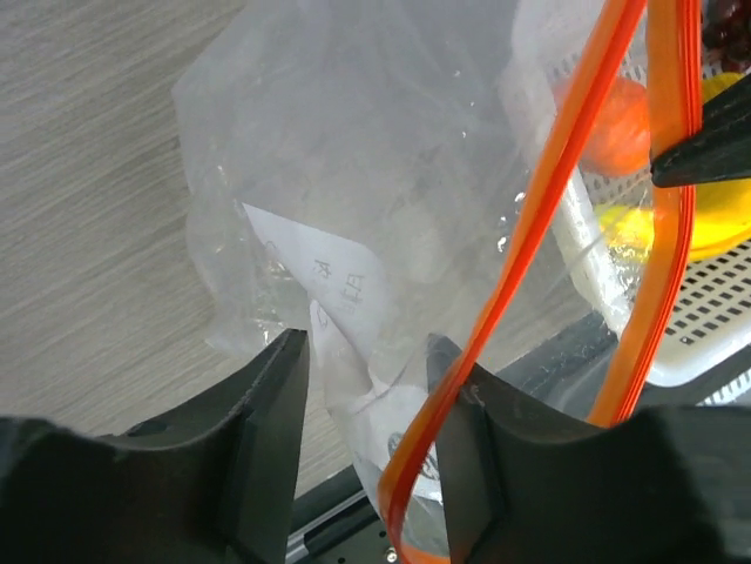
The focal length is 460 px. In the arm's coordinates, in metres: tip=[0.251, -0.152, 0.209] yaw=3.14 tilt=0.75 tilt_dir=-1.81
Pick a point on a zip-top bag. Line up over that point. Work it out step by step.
Zip-top bag: pixel (352, 153)
Where the gripper would land: (311, 270)
Offset right in the picture ≈ 0.030 m
Offset up in the picture ≈ 0.084 m
Picture right, in the arm's axes = (cos(yaw), sin(yaw)) = (cos(3.14), sin(3.14)) = (-1.000, 0.002)
Picture up, in the arm's axes = (-sin(yaw), cos(yaw)) = (-0.002, -1.000)
Move = offset right * picture right + offset up * picture up = 0.030 * (-1.000, 0.002) + 0.084 * (-0.002, -1.000) = (-0.030, -0.084) m
Goal = tip + move = (0.251, -0.152) + (-0.030, -0.084) = (0.221, -0.236) m
Length of the move = sqrt((-0.030)^2 + (-0.084)^2) = 0.089 m
Lined up before the move (within 0.02 m)? 0.089 >= 0.02, so no
